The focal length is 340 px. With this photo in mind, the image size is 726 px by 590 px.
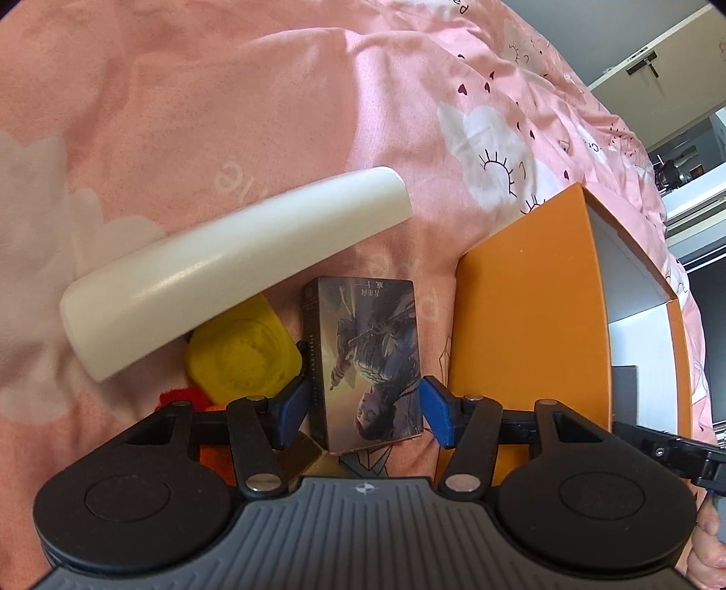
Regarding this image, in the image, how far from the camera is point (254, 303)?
0.478ft

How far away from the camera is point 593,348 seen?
0.423ft

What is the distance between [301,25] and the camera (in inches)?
8.05

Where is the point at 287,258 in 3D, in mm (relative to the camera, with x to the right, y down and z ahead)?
(-29, -17, 124)

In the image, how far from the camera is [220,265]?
0.106 meters

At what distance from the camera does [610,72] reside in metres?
1.189

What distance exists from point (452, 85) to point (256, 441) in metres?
0.337

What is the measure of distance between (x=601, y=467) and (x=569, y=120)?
745 millimetres

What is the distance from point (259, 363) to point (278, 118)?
0.137 metres

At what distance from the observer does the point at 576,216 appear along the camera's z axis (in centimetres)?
15.7

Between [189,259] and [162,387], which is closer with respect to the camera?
[189,259]

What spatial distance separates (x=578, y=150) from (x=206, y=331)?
0.668 m

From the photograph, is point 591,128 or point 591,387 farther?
point 591,128

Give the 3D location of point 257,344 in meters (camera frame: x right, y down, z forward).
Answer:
(-0.048, 0.017, 0.145)

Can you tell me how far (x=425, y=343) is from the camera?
209mm

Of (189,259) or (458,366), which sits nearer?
(189,259)

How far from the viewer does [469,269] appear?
9.47 inches

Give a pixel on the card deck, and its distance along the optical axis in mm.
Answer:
(367, 358), 168 mm
